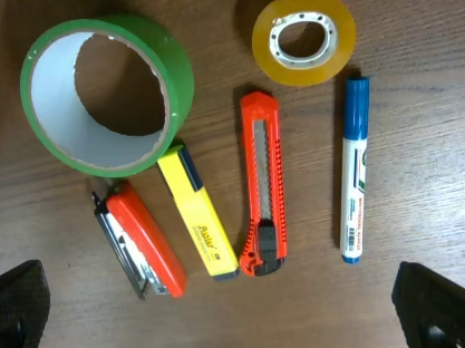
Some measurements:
Input: When the wide green tape roll at x=109, y=154 is dragged toward the photo's centre, which side of it leads, left or right?
Output: Right.
Input: If the wide green tape roll at x=109, y=154 were pulled directly toward the yellow tape roll at x=302, y=7, would it move to the right or left in the image?
Output: Right.
